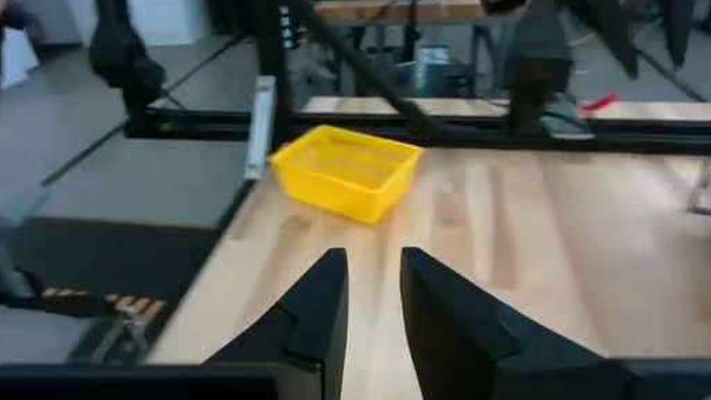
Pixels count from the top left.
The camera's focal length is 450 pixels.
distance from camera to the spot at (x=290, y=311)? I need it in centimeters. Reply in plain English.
The spot at (x=290, y=311) has a depth from the camera of 7.3 centimeters.
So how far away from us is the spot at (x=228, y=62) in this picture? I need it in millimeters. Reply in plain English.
The estimated depth of the spot at (x=228, y=62) from the camera is 3528 millimeters.
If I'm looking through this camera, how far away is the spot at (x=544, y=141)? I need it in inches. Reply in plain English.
The spot at (x=544, y=141) is at a depth of 24.6 inches.
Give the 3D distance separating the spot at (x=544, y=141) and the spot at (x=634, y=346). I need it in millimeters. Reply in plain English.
A string stretched from the spot at (x=544, y=141) to the spot at (x=634, y=346) would measure 330 millimeters.
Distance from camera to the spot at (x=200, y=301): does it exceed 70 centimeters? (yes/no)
no
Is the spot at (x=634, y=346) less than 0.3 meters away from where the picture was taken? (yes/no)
no
